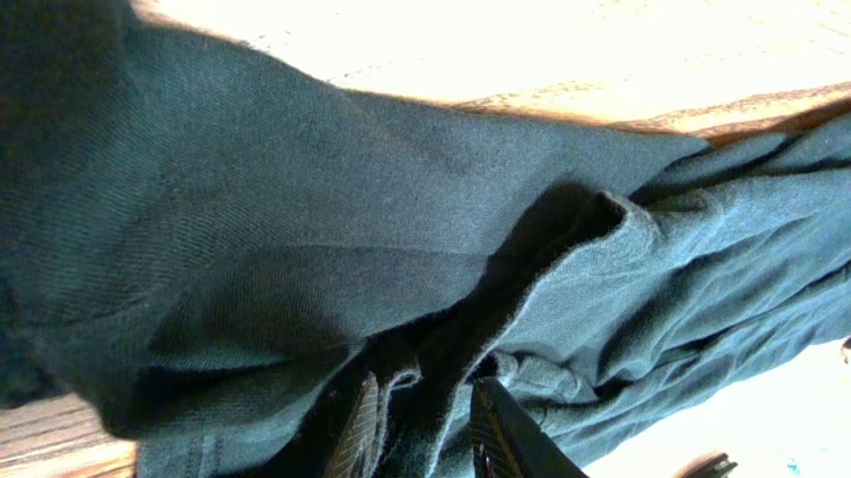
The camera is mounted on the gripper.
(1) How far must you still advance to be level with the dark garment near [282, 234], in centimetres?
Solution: 1.9 centimetres
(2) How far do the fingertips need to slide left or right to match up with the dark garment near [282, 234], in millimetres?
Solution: left 33 millimetres
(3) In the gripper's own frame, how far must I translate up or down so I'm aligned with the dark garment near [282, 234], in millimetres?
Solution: up 29 millimetres
